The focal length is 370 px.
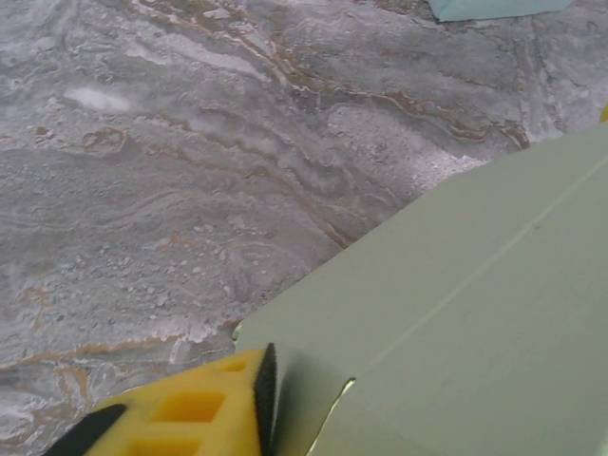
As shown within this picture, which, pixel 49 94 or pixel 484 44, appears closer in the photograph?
pixel 49 94

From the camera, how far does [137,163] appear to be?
205 millimetres

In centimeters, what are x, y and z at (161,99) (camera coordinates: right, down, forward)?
(-8.7, -7.6, 21.9)

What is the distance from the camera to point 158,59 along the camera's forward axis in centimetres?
22.5

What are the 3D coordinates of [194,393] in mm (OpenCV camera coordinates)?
(-22, 32, 71)

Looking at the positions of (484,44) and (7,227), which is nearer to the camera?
(7,227)

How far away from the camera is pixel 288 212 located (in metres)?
0.221

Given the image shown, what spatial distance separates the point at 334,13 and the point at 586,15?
0.268 m

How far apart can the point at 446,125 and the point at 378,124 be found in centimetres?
5.6

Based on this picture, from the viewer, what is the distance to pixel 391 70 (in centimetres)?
27.3

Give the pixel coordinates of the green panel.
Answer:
(475, 303)

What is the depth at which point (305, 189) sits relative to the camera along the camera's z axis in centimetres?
22.8

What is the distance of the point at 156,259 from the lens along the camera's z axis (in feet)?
0.638

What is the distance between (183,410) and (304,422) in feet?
0.083

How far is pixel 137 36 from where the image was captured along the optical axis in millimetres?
225

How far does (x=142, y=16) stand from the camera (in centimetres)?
23.0

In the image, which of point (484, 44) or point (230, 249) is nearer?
point (230, 249)

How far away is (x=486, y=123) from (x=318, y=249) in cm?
17.3
